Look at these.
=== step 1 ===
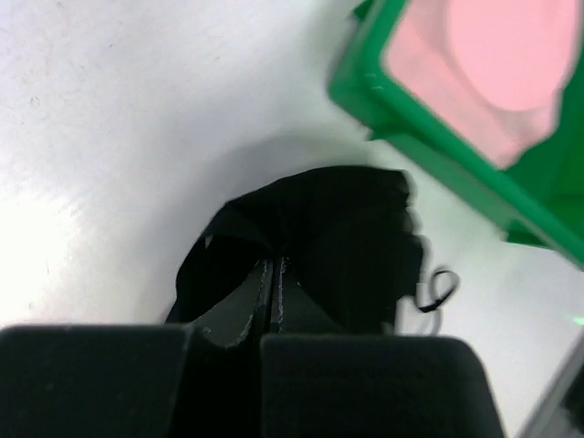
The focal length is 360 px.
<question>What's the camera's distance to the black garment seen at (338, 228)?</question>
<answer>In camera coordinates, the black garment seen at (338, 228) has a depth of 7.2 in.</answer>
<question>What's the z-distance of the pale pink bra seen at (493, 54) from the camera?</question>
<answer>Looking through the camera, the pale pink bra seen at (493, 54) is about 9.2 in away.</answer>
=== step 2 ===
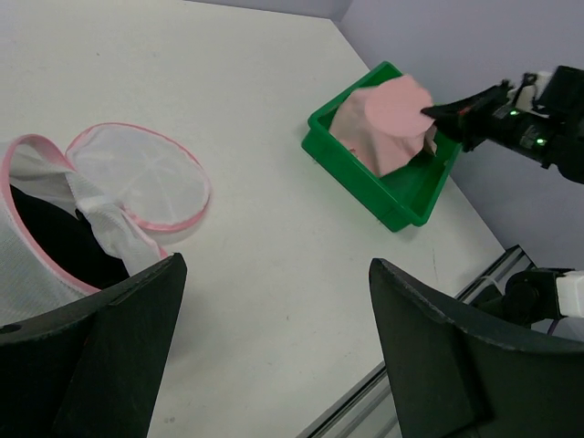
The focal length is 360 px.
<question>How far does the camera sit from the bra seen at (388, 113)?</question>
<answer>The range from the camera to the bra seen at (388, 113) is 23.5 in.</answer>
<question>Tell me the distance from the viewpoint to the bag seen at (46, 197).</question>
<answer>Measured from the camera, the bag seen at (46, 197) is 12.6 in away.</answer>
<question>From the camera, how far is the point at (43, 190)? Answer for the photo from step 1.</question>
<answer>From where the picture was taken, the point at (43, 190) is about 6.5 in away.</answer>
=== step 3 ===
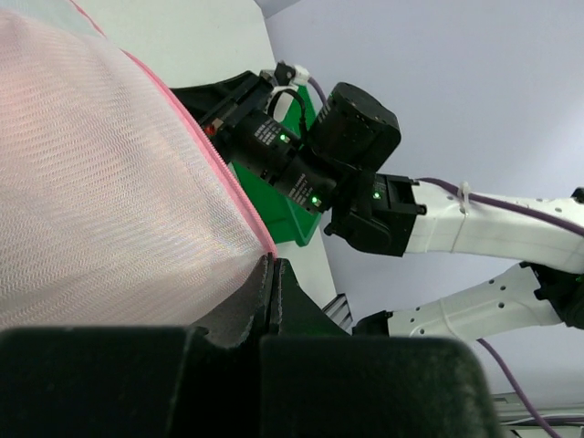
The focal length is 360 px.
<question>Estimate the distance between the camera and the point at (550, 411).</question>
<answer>The distance between the camera and the point at (550, 411) comes out to 27.1 in.</answer>
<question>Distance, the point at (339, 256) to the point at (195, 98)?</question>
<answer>Going straight from the point at (339, 256) to the point at (195, 98) covers 22.9 in.</answer>
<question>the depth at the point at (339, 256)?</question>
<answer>The depth of the point at (339, 256) is 33.2 in.</answer>
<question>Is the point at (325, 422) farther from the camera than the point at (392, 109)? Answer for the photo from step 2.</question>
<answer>No.</answer>
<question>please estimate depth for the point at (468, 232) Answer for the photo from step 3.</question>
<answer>Seen from the camera, the point at (468, 232) lies at a depth of 13.5 in.</answer>
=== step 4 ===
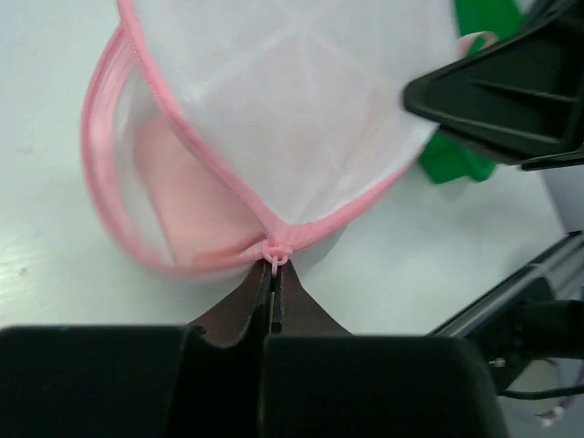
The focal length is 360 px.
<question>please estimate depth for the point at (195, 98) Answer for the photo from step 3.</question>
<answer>The point at (195, 98) has a depth from the camera of 13.2 in.</answer>
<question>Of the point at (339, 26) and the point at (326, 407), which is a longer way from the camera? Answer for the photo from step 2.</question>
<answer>When the point at (339, 26) and the point at (326, 407) are compared by camera distance, the farther is the point at (339, 26).</answer>
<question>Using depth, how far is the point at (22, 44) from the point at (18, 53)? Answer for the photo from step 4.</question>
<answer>The actual distance between the point at (22, 44) and the point at (18, 53) is close to 0.3 in.</answer>
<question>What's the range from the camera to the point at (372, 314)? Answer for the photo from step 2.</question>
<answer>The distance from the camera to the point at (372, 314) is 19.6 in.</answer>
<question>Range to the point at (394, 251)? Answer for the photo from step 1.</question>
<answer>The z-distance from the camera to the point at (394, 251) is 7.9 in.</answer>
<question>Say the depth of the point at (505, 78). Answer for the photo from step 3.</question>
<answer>The range from the camera to the point at (505, 78) is 27.8 in.</answer>
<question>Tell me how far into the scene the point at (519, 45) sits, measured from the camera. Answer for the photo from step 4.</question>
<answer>The camera sees the point at (519, 45) at a depth of 7.1 in.</answer>
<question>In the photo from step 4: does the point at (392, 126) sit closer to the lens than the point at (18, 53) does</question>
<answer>Yes.</answer>
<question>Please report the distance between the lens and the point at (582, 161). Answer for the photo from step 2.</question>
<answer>Along the camera's viewing axis, the point at (582, 161) is 16.9 in out.</answer>
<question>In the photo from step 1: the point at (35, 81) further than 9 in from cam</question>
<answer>No.</answer>
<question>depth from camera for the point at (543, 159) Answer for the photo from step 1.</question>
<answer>The estimated depth of the point at (543, 159) from the camera is 12.0 in.</answer>
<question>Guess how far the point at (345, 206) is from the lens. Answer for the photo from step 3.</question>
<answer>The distance between the camera and the point at (345, 206) comes out to 13.2 in.</answer>
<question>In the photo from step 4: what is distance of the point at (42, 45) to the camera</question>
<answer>Relative to the camera, the point at (42, 45) sits at a depth of 9.7 in.</answer>
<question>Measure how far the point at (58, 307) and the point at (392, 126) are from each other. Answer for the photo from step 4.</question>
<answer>The real-world distance between the point at (58, 307) and the point at (392, 126) is approximately 8.5 in.</answer>
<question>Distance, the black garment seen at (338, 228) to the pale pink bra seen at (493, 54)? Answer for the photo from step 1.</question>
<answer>The black garment seen at (338, 228) and the pale pink bra seen at (493, 54) are 6.6 in apart.</answer>
